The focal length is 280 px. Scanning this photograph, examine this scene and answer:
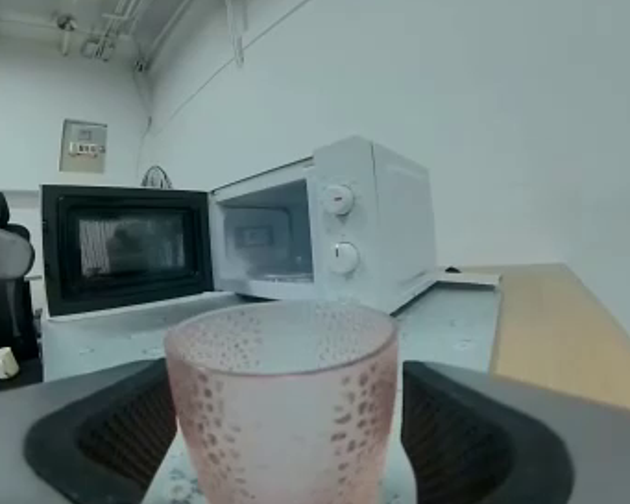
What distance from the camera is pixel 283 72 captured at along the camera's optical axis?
1287mm

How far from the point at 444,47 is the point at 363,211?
912mm

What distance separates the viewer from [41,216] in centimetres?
35.0

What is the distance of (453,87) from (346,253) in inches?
33.60

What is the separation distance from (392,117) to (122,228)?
0.961m

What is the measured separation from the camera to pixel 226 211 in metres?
0.621

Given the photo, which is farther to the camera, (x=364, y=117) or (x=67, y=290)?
(x=364, y=117)

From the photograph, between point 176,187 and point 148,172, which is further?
point 176,187

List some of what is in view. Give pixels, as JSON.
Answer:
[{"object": "pink cup", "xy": [287, 434]}]

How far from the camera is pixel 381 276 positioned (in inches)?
13.45

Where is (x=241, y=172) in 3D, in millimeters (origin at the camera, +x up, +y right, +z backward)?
(469, -438, -1568)

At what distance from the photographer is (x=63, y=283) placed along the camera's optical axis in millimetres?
383

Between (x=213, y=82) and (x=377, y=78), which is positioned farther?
(x=213, y=82)

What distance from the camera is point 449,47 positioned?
0.789 metres

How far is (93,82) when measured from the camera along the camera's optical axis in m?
2.023

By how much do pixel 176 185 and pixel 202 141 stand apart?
1.737 ft

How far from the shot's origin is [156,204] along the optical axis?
509 mm

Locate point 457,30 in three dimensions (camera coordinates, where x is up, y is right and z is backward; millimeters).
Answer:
(761, 528, -757)
